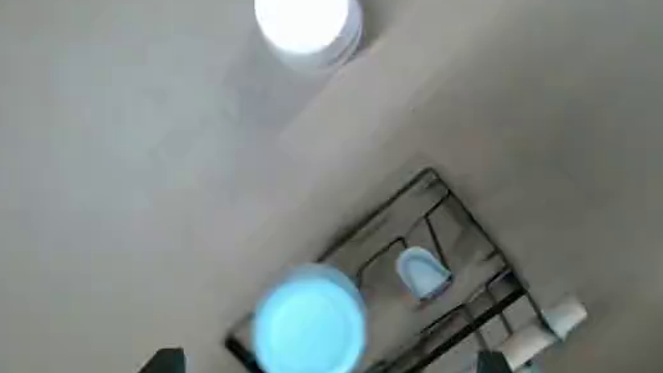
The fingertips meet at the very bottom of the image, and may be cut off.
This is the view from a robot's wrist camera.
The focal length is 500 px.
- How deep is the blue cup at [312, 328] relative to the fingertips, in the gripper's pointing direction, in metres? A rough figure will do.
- About 0.09 metres, forward only.
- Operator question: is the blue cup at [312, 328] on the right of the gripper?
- no
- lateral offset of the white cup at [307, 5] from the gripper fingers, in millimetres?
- For the white cup at [307, 5]: 26 millimetres left.
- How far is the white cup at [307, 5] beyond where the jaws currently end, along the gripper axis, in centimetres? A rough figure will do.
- I'd say 16 centimetres.
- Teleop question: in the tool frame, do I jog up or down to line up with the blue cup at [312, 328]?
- Shift down.
